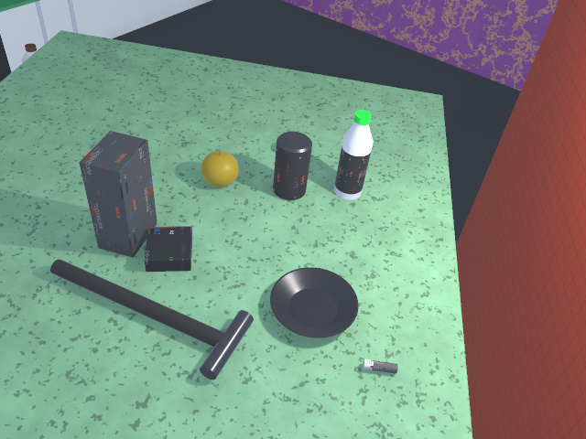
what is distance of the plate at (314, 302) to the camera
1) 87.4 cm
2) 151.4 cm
1

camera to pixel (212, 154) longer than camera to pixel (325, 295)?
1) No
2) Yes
2

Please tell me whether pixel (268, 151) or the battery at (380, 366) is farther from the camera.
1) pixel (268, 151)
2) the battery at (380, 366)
1

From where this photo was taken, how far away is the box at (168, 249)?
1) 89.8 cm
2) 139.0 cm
1

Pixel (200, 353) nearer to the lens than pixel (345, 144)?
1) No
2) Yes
2

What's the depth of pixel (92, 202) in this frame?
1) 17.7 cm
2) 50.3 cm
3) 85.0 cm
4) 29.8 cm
3

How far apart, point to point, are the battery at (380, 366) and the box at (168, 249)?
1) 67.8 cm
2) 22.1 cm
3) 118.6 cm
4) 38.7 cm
4

